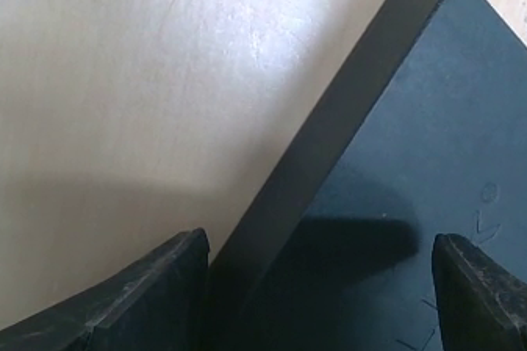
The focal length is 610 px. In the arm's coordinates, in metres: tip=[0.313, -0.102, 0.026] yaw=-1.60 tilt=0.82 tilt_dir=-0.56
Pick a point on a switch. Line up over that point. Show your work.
Switch: pixel (427, 187)
Going straight down, the gripper lands at: (321, 244)
Gap right in the image ≈ 0.027 m
Gap up in the image ≈ 0.012 m
Image right, in the arm's axes = (cos(yaw), sin(yaw)) = (cos(-1.60), sin(-1.60)) = (-0.029, -1.000)
Image up, in the arm's axes = (-sin(yaw), cos(yaw)) = (1.000, -0.029)
Move = gap right · image right + gap up · image up = 0.027 · (-0.029, -1.000) + 0.012 · (1.000, -0.029) = (0.011, -0.027) m
New position = tip + move = (0.313, -0.102) + (0.011, -0.027) = (0.324, -0.129) m
Distance to move = √(0.011² + (-0.027)²) = 0.029 m
Lined up already (within 0.02 m)? 0.029 ≥ 0.02, so no
